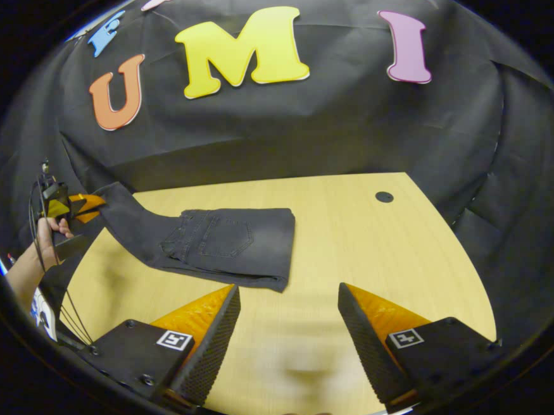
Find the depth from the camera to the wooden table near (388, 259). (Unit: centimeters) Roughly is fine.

Approx. 36 cm.

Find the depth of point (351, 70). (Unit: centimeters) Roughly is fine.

Approx. 39 cm.

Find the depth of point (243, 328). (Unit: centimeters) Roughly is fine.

Approx. 29 cm.

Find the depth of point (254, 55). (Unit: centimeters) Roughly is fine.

Approx. 39 cm.

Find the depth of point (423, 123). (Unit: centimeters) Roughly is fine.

Approx. 47 cm.

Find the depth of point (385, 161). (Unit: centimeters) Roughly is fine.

Approx. 60 cm.

